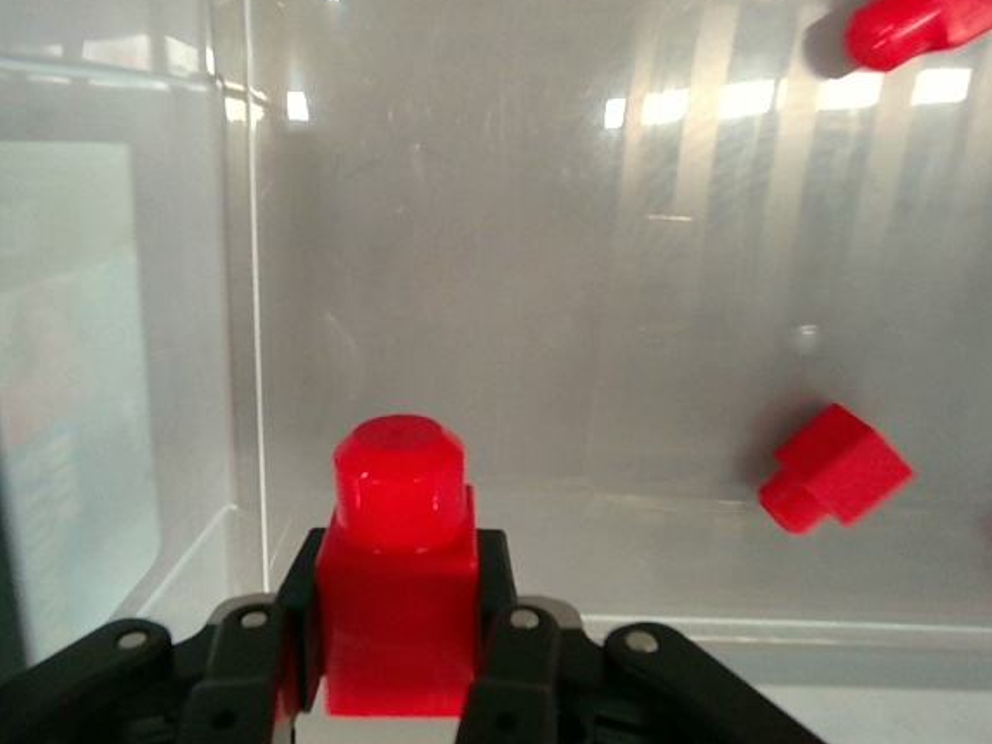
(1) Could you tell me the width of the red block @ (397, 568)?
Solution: 3.1 centimeters, roughly.
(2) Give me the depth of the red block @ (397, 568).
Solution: It's 12.9 centimeters away.
